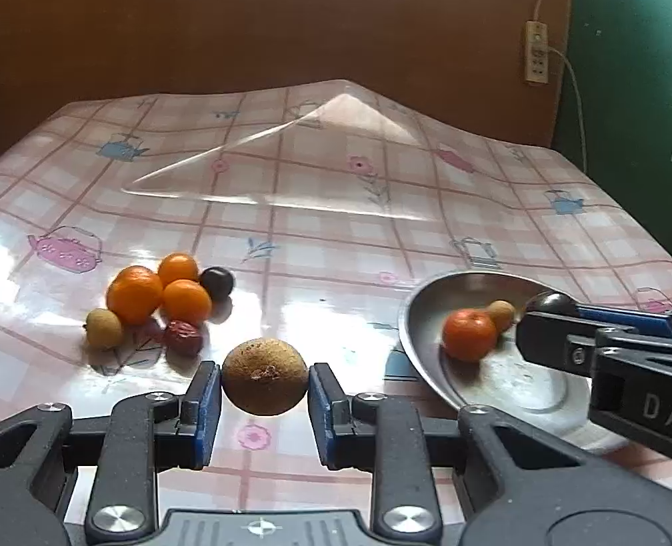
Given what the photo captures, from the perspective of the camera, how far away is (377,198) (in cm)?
50.5

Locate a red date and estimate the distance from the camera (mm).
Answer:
[183, 337], 278 mm

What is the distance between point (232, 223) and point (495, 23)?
0.841 meters

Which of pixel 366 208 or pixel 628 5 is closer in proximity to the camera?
pixel 366 208

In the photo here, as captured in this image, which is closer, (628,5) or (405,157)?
(405,157)

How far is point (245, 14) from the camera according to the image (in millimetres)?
888

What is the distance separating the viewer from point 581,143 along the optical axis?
960mm

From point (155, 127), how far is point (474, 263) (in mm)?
384

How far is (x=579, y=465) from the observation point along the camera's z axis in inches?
2.86

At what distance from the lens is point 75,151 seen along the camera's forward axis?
1.548ft

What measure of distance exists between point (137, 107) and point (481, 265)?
1.504ft

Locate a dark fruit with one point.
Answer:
(217,283)

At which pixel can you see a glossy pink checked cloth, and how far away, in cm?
(312, 195), 48.4 cm

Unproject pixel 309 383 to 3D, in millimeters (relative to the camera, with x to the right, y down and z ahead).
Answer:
(-7, 31, 139)

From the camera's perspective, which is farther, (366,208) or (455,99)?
(455,99)

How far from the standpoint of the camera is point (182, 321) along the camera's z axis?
283mm

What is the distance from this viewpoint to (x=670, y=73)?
66.9 centimetres

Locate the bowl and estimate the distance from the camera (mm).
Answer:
(432, 349), 298 mm

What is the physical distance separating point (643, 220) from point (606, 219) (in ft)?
1.114

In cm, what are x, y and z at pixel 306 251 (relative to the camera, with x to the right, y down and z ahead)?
(-2.4, -1.8, 40.8)

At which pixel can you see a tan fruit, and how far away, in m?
[103, 327], 0.264 m

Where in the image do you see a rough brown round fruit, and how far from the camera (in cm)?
(263,375), 13.5 cm

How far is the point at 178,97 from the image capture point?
2.002ft
